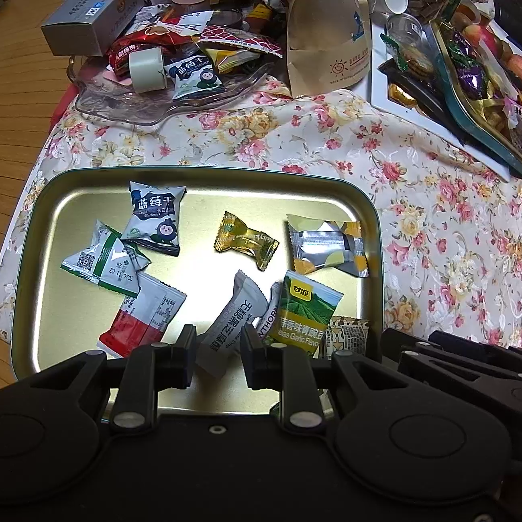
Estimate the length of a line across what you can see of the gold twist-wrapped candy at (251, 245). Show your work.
Physical size: about 4.9 cm
Edge pixels: (218, 229), (272, 256)
Size in the image = sqrt((272 - 218)^2 + (256 - 229)^2) = 60 px
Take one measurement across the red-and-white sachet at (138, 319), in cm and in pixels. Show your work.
Physical size: about 4.0 cm
Edge pixels: (119, 307), (163, 334)
Size in the image = sqrt((163 - 119)^2 + (334 - 307)^2) = 52 px
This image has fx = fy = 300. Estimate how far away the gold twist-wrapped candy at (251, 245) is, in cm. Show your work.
Distance from the camera = focal length * physical size / size in the image = 300 * 4.9 / 60 = 24.5 cm
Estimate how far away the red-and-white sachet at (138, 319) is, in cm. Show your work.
Distance from the camera = focal length * physical size / size in the image = 300 * 4.0 / 52 = 23.1 cm
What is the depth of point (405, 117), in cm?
24.9
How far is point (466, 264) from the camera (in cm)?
23.6
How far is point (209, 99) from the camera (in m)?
0.24
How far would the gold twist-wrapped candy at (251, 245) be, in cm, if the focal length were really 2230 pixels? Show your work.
Distance from the camera = focal length * physical size / size in the image = 2230 * 4.9 / 60 = 182.1 cm
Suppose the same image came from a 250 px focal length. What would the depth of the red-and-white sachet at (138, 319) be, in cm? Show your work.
Distance from the camera = focal length * physical size / size in the image = 250 * 4.0 / 52 = 19.2 cm
